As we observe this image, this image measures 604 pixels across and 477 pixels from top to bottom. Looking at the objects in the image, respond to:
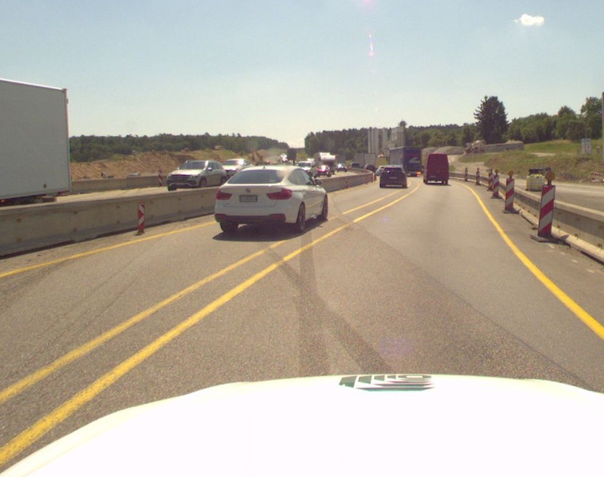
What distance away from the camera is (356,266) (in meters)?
8.39

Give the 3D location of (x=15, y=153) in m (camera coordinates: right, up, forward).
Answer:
(-5.58, 1.73, 11.99)

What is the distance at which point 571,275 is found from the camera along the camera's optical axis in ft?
25.1

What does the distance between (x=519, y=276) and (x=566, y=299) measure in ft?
4.30

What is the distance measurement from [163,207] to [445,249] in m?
8.07

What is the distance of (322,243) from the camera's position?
11003 mm

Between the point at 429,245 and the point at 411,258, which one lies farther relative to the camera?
the point at 429,245

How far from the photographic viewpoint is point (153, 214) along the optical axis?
1460 centimetres

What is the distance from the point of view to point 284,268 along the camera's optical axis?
332 inches

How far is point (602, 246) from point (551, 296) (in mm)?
3202

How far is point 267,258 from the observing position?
30.5 ft

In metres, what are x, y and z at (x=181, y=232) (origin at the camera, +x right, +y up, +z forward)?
(-2.58, 0.19, 13.16)

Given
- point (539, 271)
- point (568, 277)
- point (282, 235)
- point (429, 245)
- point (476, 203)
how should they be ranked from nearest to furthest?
point (568, 277), point (539, 271), point (429, 245), point (282, 235), point (476, 203)

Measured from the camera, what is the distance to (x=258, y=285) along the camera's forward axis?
7.32m

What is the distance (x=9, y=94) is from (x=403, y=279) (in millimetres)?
8886

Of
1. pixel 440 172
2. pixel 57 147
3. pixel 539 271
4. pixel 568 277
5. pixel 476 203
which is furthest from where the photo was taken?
pixel 440 172

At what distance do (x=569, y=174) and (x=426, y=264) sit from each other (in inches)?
2707

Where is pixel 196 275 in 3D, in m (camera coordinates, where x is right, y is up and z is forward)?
(-1.37, -0.46, 8.13)

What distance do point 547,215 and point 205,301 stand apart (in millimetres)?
8223

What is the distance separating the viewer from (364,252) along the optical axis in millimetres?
9702

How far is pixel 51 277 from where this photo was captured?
8162 millimetres

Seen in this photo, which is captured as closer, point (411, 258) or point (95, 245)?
point (411, 258)

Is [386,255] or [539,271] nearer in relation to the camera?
[539,271]
